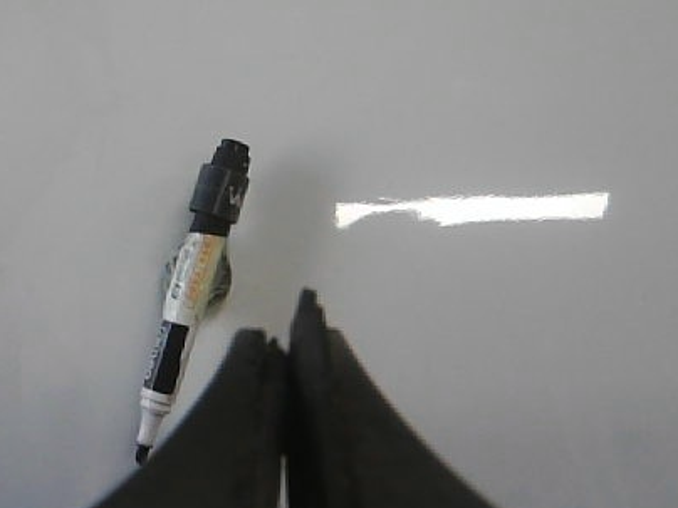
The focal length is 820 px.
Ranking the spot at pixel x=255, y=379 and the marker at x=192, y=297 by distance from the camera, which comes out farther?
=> It's the marker at x=192, y=297.
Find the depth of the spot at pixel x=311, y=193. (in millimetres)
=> It's roughly 371 mm from the lens.
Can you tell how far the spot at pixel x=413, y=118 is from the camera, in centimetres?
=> Approximately 37.5 cm.
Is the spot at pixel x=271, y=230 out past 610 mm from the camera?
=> no
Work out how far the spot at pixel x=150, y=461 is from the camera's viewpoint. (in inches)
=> Maybe 3.3 in.
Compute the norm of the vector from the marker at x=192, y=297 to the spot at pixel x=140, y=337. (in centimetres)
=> approx 3.5 cm
